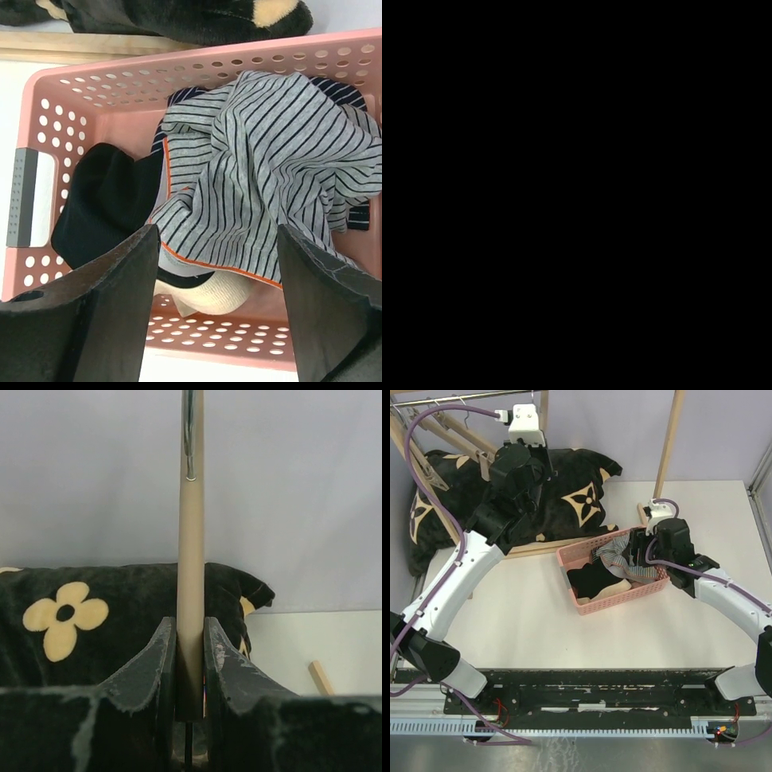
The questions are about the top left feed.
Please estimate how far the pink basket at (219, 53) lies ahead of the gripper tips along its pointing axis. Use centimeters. ~14.7 centimeters
